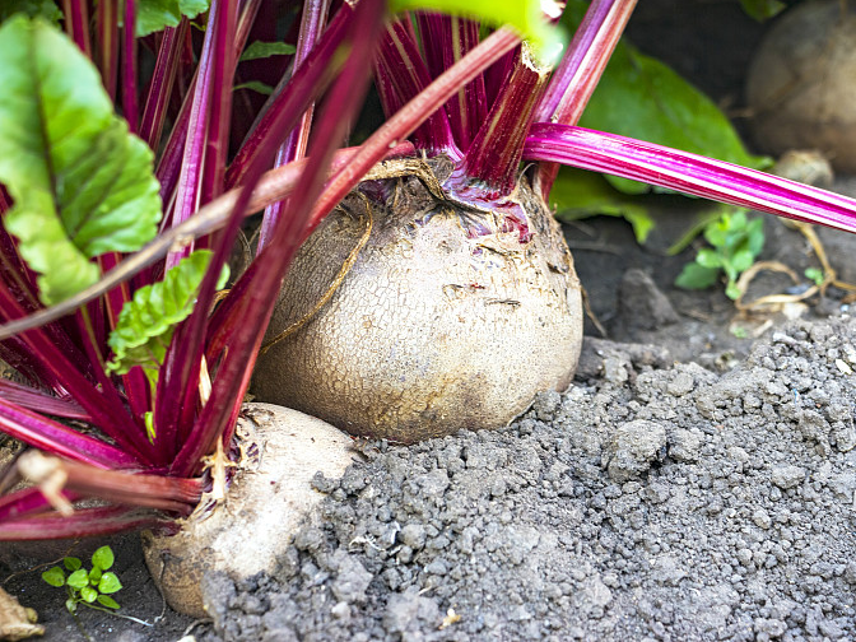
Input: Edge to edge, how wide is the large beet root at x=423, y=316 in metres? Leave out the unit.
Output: 0.097
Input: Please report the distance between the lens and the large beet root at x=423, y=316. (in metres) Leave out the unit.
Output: 0.354
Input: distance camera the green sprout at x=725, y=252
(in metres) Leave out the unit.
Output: 0.463
